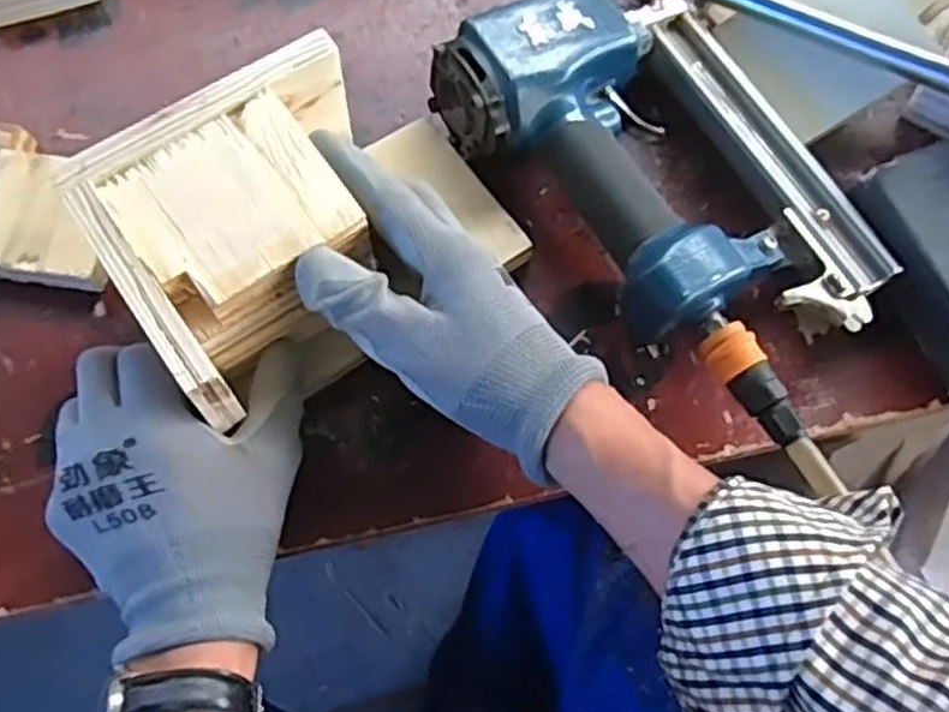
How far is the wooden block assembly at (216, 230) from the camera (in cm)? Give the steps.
Edge pixels: (86, 150), (232, 432)
Real span ≈ 14.8 cm
Span in pixels = sqrt((232 - 86)^2 + (432 - 150)^2) = 318 px
Focal length ≈ 820 px
Depth = focal length * real span / span in pixels = 820 * 14.8 / 318 = 38.2 cm
